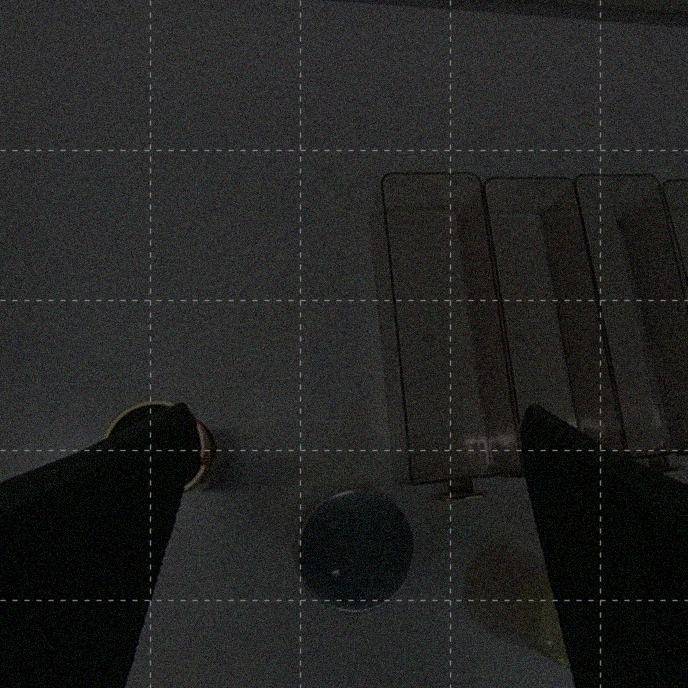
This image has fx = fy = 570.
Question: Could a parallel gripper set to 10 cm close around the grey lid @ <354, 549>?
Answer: Yes.

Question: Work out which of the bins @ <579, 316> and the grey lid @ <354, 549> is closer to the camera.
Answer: The grey lid is closest.

